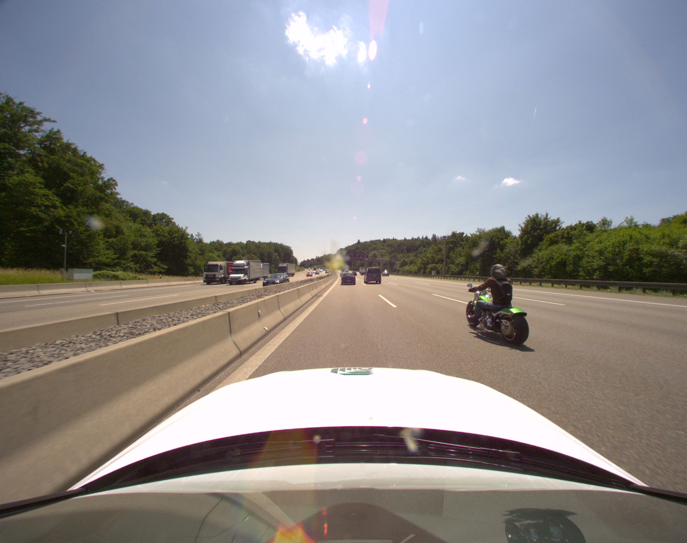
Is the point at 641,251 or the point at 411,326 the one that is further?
the point at 641,251

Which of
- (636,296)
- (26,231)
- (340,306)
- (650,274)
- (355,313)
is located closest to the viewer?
(355,313)

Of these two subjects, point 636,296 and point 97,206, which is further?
point 97,206

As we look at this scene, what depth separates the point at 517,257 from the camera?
35.1 meters

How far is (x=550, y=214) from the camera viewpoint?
113ft

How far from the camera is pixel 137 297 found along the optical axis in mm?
17101

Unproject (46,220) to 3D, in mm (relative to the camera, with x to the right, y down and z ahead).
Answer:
(-40507, -6533, 34476)

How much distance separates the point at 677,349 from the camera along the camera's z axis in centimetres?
471

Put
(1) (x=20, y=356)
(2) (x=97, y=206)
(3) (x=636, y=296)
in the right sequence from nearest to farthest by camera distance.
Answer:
(1) (x=20, y=356), (3) (x=636, y=296), (2) (x=97, y=206)

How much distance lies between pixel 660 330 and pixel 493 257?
38536 millimetres

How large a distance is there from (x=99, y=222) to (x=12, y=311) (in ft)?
125

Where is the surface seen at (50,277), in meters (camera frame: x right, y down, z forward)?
(-28.54, 0.76, 24.63)

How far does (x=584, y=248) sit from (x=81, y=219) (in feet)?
200

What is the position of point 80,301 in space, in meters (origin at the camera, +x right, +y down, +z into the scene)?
(-15.60, 1.80, 14.99)

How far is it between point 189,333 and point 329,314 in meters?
5.91

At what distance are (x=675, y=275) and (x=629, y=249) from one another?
10.9 ft

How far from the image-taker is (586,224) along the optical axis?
94.8 ft

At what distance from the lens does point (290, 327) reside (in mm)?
7105

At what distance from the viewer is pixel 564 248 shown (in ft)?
92.3

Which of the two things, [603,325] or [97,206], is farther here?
[97,206]

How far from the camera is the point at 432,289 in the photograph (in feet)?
68.5

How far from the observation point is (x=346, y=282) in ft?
93.1

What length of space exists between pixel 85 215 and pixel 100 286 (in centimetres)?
1913
